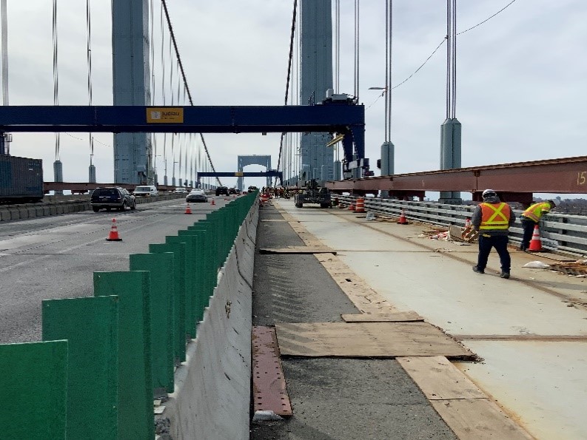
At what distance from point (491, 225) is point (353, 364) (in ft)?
21.2

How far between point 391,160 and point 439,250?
18716mm

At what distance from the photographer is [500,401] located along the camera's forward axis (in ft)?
15.2

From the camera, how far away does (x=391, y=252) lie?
1540cm

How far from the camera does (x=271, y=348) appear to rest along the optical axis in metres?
5.98

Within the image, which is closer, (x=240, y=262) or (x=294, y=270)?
(x=240, y=262)

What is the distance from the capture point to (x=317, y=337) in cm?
648

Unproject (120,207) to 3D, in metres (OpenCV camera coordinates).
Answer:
(-11.76, -0.85, 40.65)

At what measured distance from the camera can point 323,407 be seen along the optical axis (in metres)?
4.50

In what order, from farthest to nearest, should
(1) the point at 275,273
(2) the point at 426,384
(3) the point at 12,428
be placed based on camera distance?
(1) the point at 275,273 > (2) the point at 426,384 > (3) the point at 12,428

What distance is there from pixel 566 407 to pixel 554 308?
399 cm

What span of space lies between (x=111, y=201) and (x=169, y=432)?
38792 millimetres

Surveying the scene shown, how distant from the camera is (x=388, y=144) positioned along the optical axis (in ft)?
113

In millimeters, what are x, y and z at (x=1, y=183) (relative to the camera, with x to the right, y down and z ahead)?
(-17995, -2238, 36745)

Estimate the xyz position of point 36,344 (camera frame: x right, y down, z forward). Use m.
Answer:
(-0.58, 0.28, 1.35)

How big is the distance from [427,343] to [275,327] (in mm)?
1724

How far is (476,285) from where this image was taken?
10.1 meters

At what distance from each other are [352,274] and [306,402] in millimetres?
6780

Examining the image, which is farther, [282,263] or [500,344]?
[282,263]

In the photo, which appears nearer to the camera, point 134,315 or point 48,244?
point 134,315

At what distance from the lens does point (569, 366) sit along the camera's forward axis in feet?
18.1

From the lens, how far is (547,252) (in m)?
14.7

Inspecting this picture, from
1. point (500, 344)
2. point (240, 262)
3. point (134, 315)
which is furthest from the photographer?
point (240, 262)
